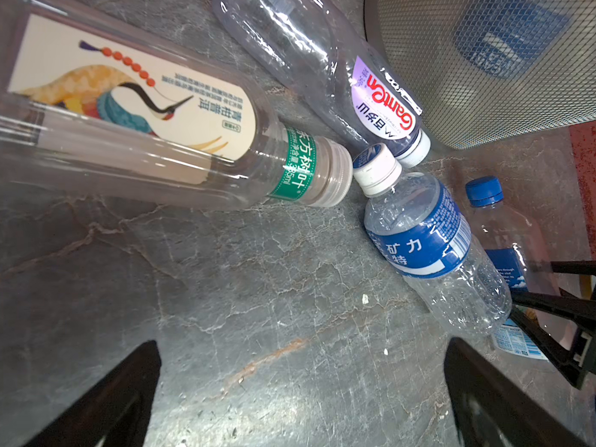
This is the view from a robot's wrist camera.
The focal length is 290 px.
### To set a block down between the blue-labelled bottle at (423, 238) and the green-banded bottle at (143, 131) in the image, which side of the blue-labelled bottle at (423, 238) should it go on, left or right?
left

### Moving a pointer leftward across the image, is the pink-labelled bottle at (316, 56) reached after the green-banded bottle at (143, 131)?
no

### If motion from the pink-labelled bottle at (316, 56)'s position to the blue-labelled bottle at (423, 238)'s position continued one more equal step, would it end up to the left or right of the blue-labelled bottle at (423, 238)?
right

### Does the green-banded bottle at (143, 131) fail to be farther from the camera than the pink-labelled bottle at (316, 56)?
yes

